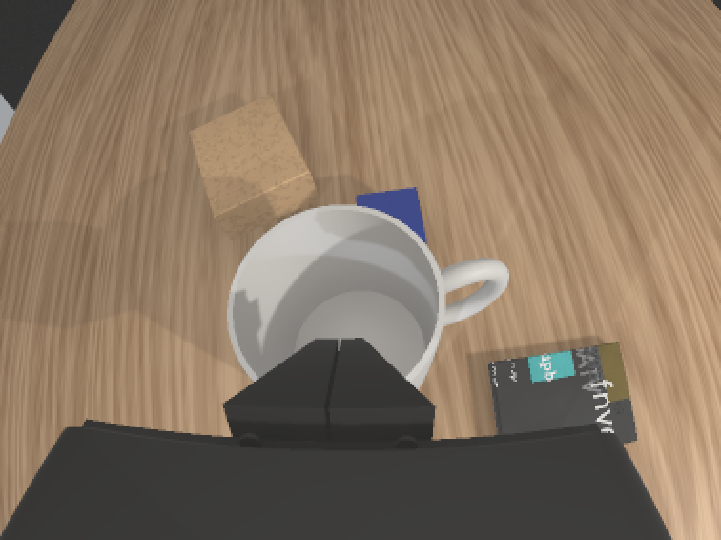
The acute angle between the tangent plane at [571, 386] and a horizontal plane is 0°.
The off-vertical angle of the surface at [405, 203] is 90°.
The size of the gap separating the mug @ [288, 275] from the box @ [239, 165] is 0.06 m.
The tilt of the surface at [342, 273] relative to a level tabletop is 86°.
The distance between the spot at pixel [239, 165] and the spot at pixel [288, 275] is 0.10 m.
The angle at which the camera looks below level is 65°.
